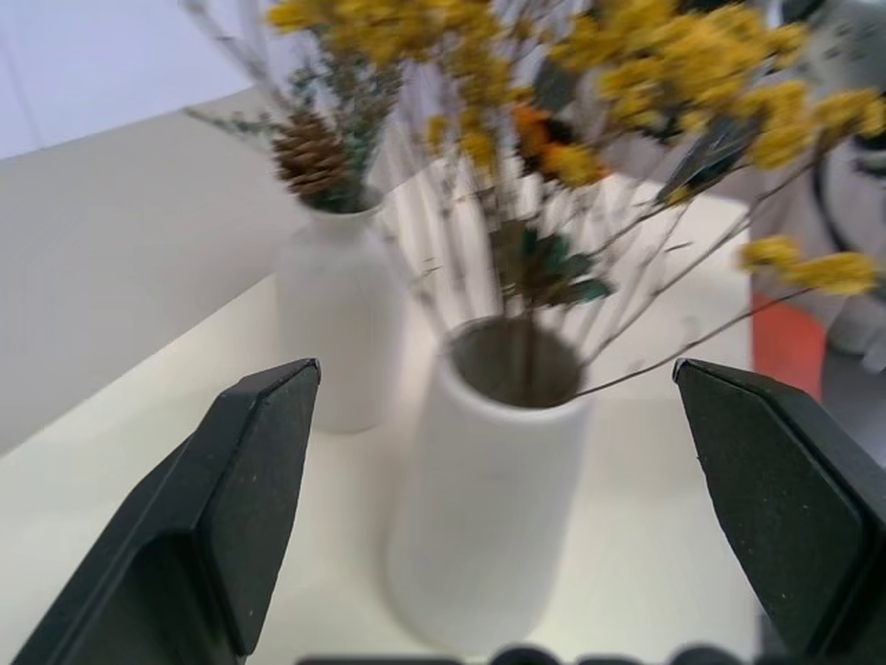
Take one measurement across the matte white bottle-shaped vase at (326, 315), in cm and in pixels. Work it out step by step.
True size ≈ 7.0 cm
Endpoints: (280, 321), (404, 306)
Size in the image = √((404 - 280)² + (321 - 306)²) = 125 px
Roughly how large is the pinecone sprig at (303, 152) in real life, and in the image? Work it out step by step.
True size ≈ 3.6 cm
Endpoints: (282, 125), (330, 186)
Size in the image = √((330 - 282)² + (186 - 125)²) = 78 px
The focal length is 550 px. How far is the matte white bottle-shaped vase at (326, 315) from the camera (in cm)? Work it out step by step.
Depth = focal length × true size / size in the image = 550 × 7.0 / 125 = 30.8 cm
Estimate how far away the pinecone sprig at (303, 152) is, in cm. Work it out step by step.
Depth = focal length × true size / size in the image = 550 × 3.6 / 78 = 25.4 cm
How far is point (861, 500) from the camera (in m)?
0.06
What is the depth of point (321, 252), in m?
0.28
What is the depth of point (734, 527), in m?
0.09
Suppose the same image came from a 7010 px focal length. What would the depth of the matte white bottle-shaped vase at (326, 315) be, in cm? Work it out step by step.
Depth = focal length × true size / size in the image = 7010 × 7.0 / 125 = 392.6 cm
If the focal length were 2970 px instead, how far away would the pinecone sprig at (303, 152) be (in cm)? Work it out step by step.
Depth = focal length × true size / size in the image = 2970 × 3.6 / 78 = 137.1 cm
